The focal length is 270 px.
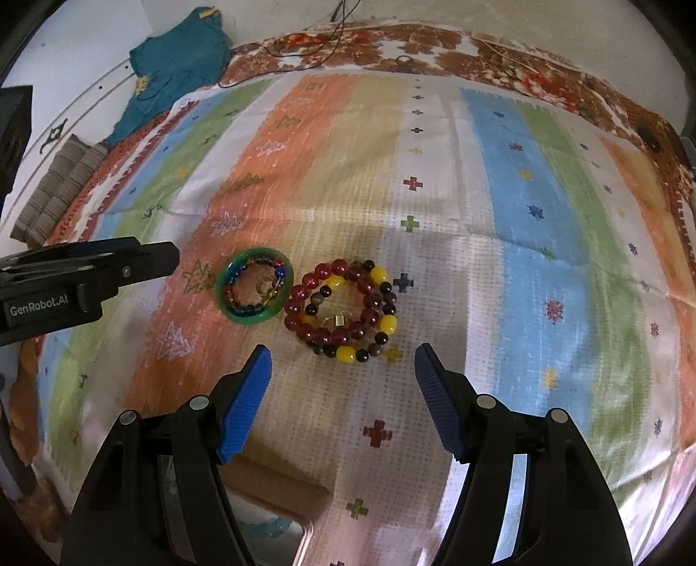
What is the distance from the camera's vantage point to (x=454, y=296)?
198 millimetres

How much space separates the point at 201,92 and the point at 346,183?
620 mm

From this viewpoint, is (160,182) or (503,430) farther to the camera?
(160,182)

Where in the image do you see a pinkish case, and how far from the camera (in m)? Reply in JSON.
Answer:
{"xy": [278, 492], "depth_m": 0.144}

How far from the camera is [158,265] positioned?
0.12m

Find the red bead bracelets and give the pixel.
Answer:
(339, 300)

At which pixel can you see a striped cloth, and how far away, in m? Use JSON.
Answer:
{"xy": [500, 183], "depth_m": 0.249}

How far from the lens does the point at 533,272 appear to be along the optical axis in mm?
198

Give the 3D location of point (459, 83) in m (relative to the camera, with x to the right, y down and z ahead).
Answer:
(0.225, -0.406, 0.391)

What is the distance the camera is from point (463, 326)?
0.613 ft

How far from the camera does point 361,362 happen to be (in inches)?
7.37

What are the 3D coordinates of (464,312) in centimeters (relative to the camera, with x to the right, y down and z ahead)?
(9.0, 2.1, 19.1)

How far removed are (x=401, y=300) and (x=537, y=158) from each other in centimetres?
30.1

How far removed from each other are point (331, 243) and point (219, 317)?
0.396 feet

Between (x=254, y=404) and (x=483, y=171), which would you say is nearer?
(x=254, y=404)

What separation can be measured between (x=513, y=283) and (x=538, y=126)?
0.36m

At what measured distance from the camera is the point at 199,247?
25.4cm

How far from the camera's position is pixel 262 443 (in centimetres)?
16.7

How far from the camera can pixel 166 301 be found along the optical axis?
0.742 ft
